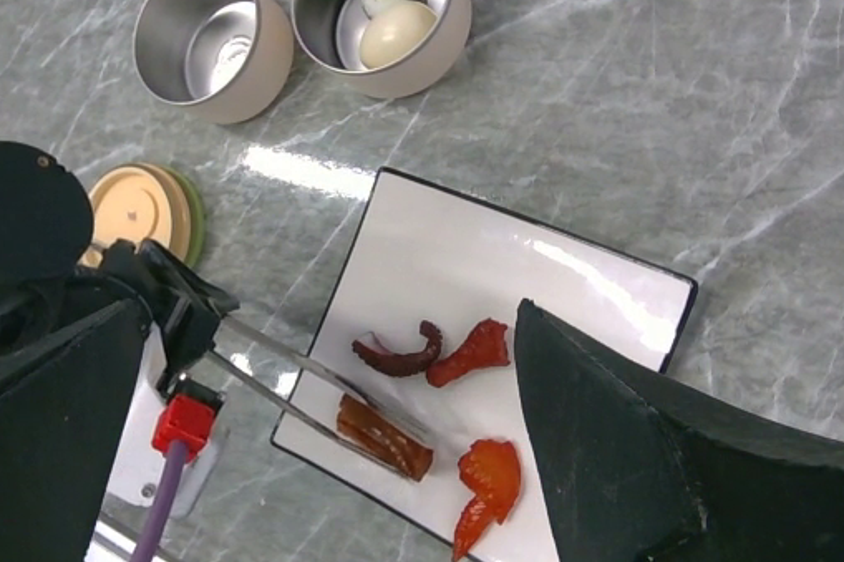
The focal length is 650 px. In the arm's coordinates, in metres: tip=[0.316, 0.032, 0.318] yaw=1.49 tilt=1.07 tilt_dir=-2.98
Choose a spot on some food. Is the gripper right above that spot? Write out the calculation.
Food: pixel (398, 365)
Spot straight below the gripper: (538, 325)
Error right in the picture ≈ -0.089 m
Error up in the picture ≈ -0.026 m
Picture right, in the arm's axes = (cos(yaw), sin(yaw)) = (cos(1.49), sin(1.49)) = (0.081, 0.997)
Picture up, in the arm's axes = (-sin(yaw), cos(yaw)) = (-0.997, 0.081)
Move = error right × picture right + error up × picture up = -0.089 × (0.081, 0.997) + (-0.026) × (-0.997, 0.081) = (0.019, -0.091) m
Target = tip + move = (0.316, 0.032) + (0.019, -0.091) = (0.335, -0.059) m
Length of the move = √(0.019² + (-0.091)²) = 0.093 m
Lined up (within 0.02 m)? 0.093 ≥ 0.02, so no
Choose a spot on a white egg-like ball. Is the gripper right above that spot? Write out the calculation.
White egg-like ball: pixel (398, 29)
Spot straight below the gripper: (538, 325)
Error right in the picture ≈ -0.078 m
Error up in the picture ≈ 0.201 m
Picture right, in the arm's axes = (cos(yaw), sin(yaw)) = (cos(1.49), sin(1.49)) = (0.081, 0.997)
Picture up, in the arm's axes = (-sin(yaw), cos(yaw)) = (-0.997, 0.081)
Move = error right × picture right + error up × picture up = -0.078 × (0.081, 0.997) + 0.201 × (-0.997, 0.081) = (-0.207, -0.061) m
Target = tip + move = (0.316, 0.032) + (-0.207, -0.061) = (0.109, -0.029) m
Length of the move = √((-0.207)² + (-0.061)²) = 0.216 m
Lined up (within 0.02 m)? 0.216 ≥ 0.02, so no
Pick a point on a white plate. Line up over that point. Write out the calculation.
White plate: pixel (440, 256)
Spot straight below the gripper: (538, 325)
Error right in the picture ≈ -0.061 m
Error up in the picture ≈ 0.047 m
Picture right, in the arm's axes = (cos(yaw), sin(yaw)) = (cos(1.49), sin(1.49)) = (0.081, 0.997)
Picture up, in the arm's axes = (-sin(yaw), cos(yaw)) = (-0.997, 0.081)
Move = error right × picture right + error up × picture up = -0.061 × (0.081, 0.997) + 0.047 × (-0.997, 0.081) = (-0.052, -0.057) m
Target = tip + move = (0.316, 0.032) + (-0.052, -0.057) = (0.264, -0.025) m
Length of the move = √((-0.052)² + (-0.057)²) = 0.077 m
Lined up before moving (within 0.02 m)? 0.077 ≥ 0.02, so no
